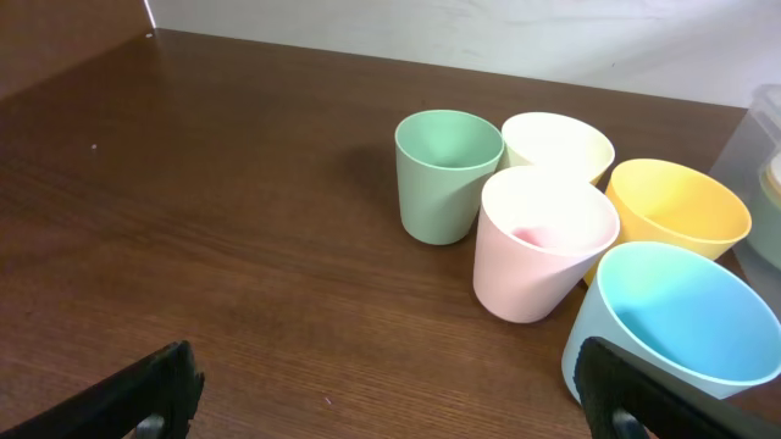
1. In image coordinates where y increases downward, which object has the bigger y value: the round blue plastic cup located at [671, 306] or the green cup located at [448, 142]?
the round blue plastic cup
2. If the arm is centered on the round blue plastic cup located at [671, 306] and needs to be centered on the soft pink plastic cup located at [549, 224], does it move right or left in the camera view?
left
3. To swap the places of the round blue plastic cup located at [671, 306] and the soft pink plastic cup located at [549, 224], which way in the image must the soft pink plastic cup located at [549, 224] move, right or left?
right
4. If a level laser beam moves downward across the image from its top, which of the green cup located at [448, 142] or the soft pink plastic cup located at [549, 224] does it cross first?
the green cup
